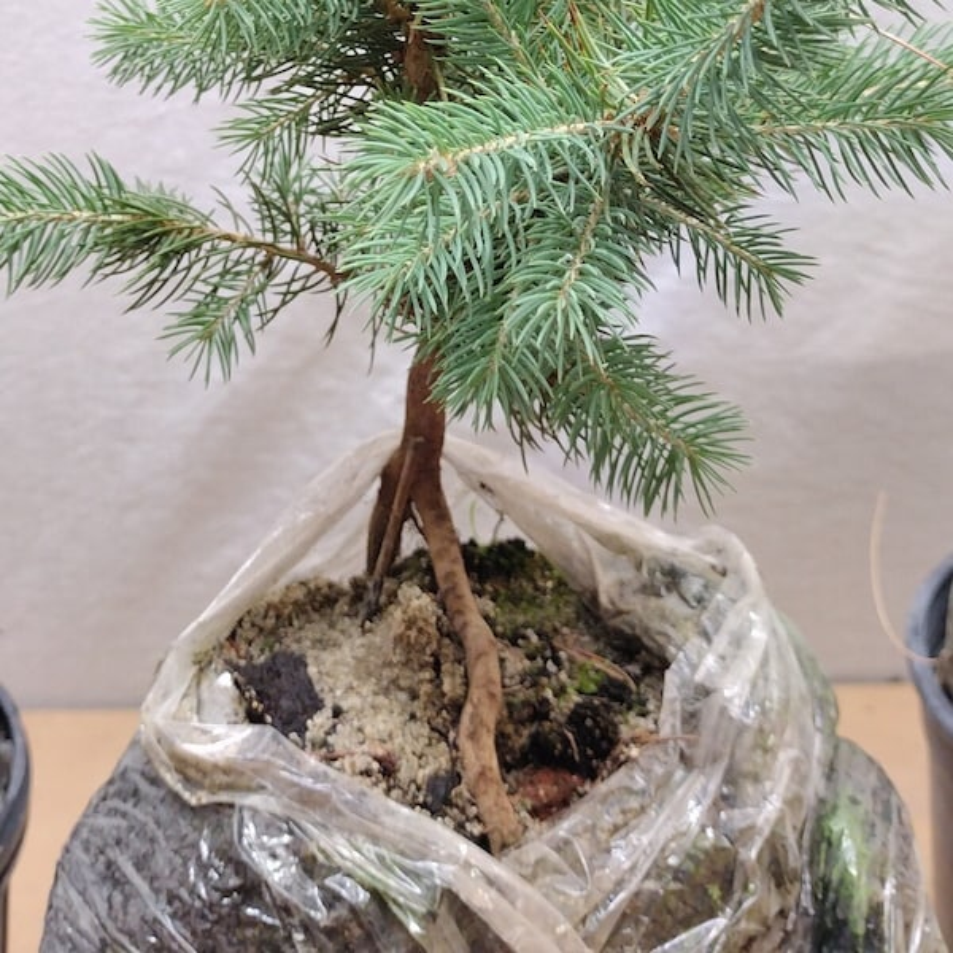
Q1. How long is the exposed root at (453, 590) in reality? A rough figure will do.
A1. roughly 10 centimeters

Q2. Camera distance of the plastic bag? A rough figure will do.
A2. roughly 34 centimeters

Q3. What's the depth of the exposed root at (453, 590) in this frame? A rough figure will do.
A3. roughly 38 centimeters

